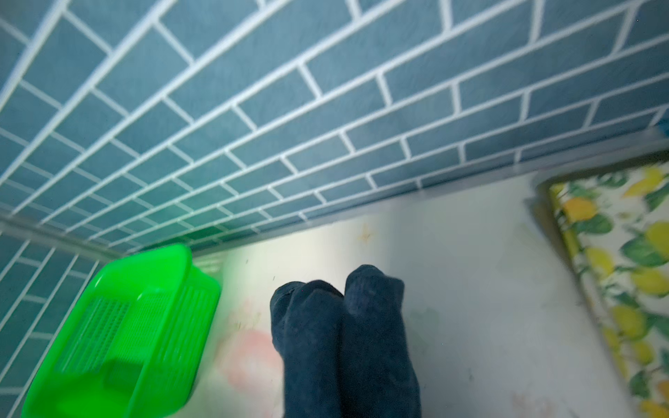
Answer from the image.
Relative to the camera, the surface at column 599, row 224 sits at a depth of 204mm.
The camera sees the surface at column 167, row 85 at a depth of 243mm.
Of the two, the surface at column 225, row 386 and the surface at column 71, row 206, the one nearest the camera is the surface at column 225, row 386.
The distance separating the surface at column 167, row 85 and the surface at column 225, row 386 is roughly 377mm.
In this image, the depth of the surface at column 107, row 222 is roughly 484mm.
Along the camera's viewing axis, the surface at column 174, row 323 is 344mm out.
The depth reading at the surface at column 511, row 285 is 241mm.
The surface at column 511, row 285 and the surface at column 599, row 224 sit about 86mm from each other.
